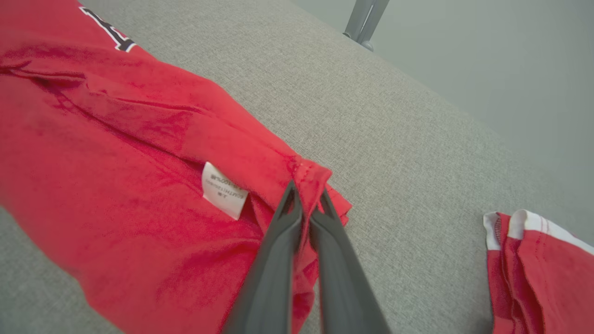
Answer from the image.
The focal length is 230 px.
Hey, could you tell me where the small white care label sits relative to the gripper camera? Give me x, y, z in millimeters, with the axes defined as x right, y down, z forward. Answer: (-40, 17, 131)
